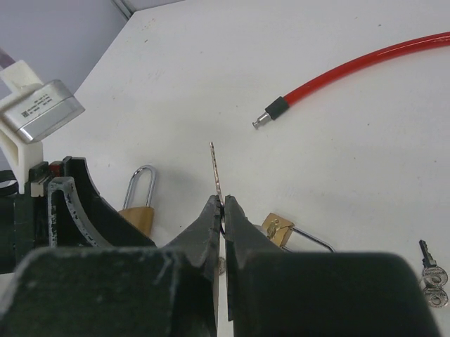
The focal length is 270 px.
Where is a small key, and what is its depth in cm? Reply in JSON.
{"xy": [434, 275], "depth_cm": 20.1}
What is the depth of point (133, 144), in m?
0.452
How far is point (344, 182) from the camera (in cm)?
26.6
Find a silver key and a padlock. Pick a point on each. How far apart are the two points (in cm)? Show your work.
Silver key: pixel (436, 298), depth ≈ 19.5 cm
Padlock: pixel (139, 217), depth ≈ 34.5 cm
Difference in the image plane ≈ 26.3 cm
Depth difference = 34.5 − 19.5 = 15.0 cm
Straight-line distance = √(difference in the image plane² + depth difference²) = √(26.3² + 15.0²) = 30.3 cm
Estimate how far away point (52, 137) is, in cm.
59.9
